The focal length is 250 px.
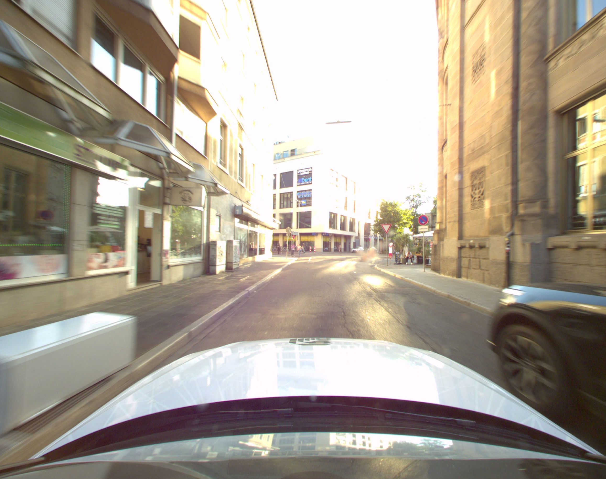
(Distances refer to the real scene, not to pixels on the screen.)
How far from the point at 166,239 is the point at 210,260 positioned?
3.34 meters

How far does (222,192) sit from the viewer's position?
10.8m

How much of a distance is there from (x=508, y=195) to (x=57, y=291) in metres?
12.2

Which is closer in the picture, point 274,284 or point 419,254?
point 274,284

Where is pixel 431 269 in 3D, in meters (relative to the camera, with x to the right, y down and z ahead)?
(7.59, 1.75, 14.90)

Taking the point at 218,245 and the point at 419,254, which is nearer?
the point at 218,245

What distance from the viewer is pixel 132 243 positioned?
22.6 feet

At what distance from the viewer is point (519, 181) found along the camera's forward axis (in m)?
8.05

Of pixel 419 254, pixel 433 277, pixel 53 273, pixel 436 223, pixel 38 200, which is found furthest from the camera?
pixel 419 254

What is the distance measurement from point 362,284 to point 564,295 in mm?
7607

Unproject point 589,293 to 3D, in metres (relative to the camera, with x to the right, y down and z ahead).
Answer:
(2.21, 0.42, 1.92)

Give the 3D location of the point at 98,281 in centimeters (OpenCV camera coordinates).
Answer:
(-459, 94, 579)

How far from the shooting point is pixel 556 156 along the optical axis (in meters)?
7.48

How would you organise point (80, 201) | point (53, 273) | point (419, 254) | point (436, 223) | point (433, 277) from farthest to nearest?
point (419, 254) → point (436, 223) → point (433, 277) → point (80, 201) → point (53, 273)

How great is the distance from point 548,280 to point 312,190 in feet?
161

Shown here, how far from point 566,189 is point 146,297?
12.1 metres

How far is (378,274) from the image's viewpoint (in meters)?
13.3

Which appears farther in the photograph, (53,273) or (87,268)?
(87,268)

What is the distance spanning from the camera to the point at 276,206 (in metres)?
55.9

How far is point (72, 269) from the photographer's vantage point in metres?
5.16

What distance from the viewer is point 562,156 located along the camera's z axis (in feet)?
24.3

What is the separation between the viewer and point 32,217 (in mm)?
6848

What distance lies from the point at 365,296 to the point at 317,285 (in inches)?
95.6
